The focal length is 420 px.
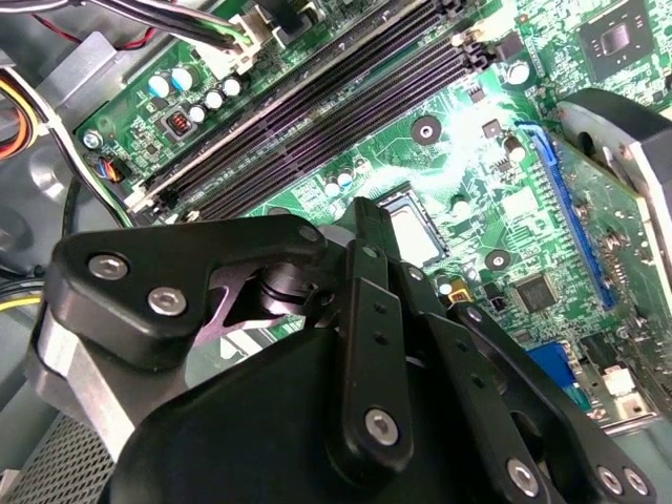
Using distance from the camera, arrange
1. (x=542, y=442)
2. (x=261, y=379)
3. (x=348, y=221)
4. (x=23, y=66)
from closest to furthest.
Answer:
(x=261, y=379) → (x=542, y=442) → (x=348, y=221) → (x=23, y=66)

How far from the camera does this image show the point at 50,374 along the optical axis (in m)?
0.077

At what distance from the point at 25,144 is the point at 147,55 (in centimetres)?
5.7

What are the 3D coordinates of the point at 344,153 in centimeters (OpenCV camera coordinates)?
(0.4, -4.1, 17.7)

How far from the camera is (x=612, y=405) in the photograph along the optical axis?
0.695 feet

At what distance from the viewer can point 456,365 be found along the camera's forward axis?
0.281 feet

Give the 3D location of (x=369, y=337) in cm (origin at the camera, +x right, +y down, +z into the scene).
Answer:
(0.7, 1.7, 8.2)

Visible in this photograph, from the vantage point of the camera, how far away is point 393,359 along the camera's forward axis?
7.9 cm

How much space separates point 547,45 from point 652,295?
0.094 m

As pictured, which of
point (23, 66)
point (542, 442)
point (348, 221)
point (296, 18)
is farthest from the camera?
point (23, 66)

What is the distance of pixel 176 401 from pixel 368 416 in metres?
0.029

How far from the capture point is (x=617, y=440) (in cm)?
20.3

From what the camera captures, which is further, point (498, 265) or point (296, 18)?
point (498, 265)

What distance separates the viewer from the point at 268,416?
64 mm

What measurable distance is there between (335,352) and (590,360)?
8.25 inches

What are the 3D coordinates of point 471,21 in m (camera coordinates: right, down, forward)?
(0.048, -0.080, 0.145)

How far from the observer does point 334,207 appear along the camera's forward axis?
0.624 feet

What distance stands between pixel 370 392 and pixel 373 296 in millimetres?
30

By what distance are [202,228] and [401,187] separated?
10.9 centimetres

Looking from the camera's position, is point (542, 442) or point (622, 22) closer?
point (542, 442)

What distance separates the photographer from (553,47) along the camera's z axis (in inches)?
5.92

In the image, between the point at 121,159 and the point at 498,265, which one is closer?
the point at 121,159

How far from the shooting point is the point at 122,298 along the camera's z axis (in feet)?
0.224
